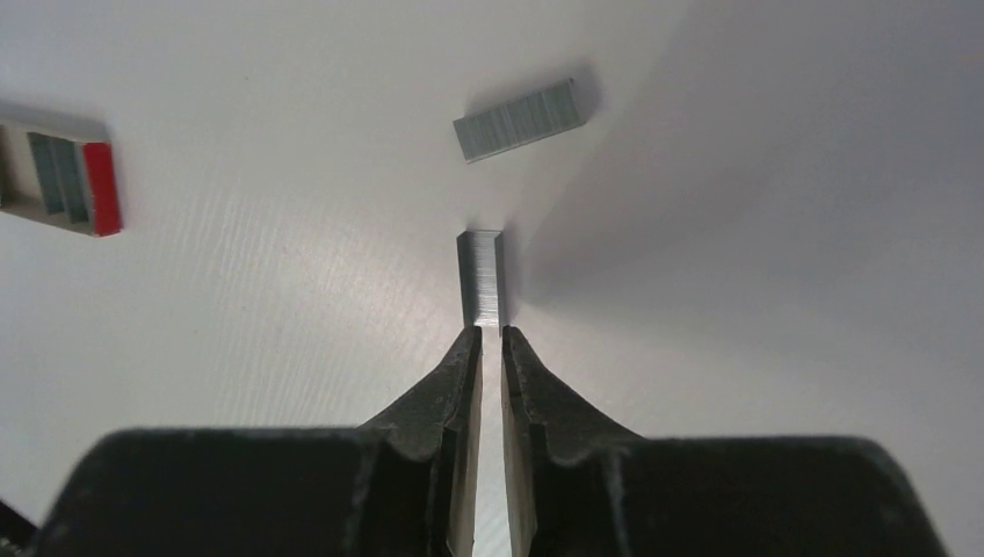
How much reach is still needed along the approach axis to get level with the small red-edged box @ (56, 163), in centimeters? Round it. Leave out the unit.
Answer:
8
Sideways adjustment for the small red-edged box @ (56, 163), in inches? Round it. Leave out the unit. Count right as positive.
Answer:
-7
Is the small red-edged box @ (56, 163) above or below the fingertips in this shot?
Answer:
above
